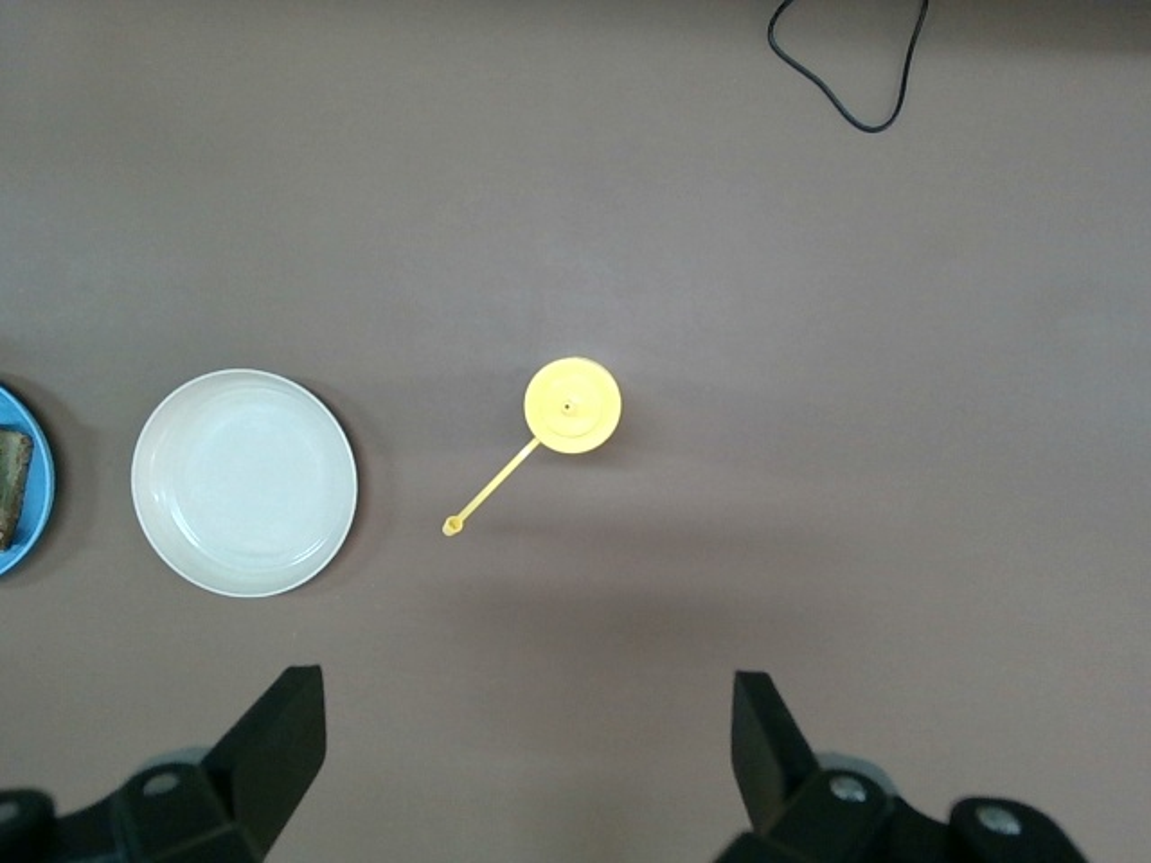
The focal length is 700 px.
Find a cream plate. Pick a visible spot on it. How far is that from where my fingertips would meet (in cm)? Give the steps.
Where the fingertips would meet: at (534, 687), depth ≈ 16.4 cm
Cream plate: at (241, 462), depth ≈ 61.5 cm
Forward = object depth − fingertip depth = 61.5 − 16.4 = 45.1 cm
Right of the fingertips ≈ -28.9 cm
Down from the fingertips ≈ -3.5 cm
Total distance = √(forward² + right² + down²) = √(45.1² + (-28.9)² + (-3.5)²) = 53.7 cm
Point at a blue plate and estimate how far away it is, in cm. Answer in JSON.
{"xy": [13, 414], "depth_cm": 61.0}
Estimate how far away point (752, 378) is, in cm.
60.4
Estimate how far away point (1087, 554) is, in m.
0.605
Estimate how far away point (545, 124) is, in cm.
59.7
